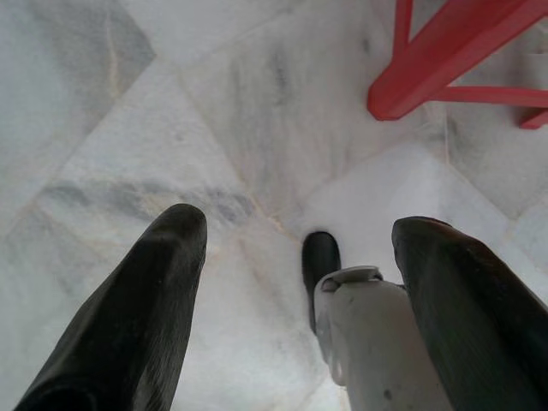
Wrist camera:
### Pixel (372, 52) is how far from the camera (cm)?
It's 64.1 cm away.

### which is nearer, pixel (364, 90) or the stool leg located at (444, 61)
The stool leg located at (444, 61) is closer to the camera.

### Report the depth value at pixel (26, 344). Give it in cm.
64.6 cm.

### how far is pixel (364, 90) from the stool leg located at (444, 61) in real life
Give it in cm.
Approximately 20.8 cm.

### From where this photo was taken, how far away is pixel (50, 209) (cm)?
Roughly 64.1 cm from the viewpoint.

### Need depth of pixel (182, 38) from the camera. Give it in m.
Depth: 0.639 m.

